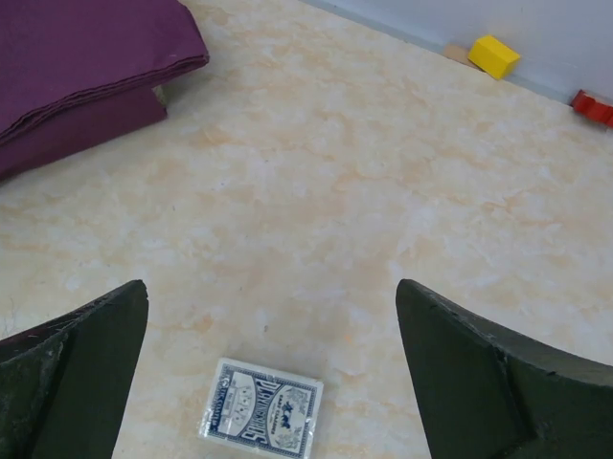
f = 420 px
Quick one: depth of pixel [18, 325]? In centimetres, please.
36.3 centimetres
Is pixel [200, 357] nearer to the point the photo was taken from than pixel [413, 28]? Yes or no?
yes
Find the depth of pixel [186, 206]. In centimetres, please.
42.2 centimetres
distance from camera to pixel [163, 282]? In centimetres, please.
38.7 centimetres
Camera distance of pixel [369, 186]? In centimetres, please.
44.1 centimetres
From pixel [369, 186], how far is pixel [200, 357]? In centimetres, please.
23.8 centimetres
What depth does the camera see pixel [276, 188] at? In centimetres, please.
43.5 centimetres
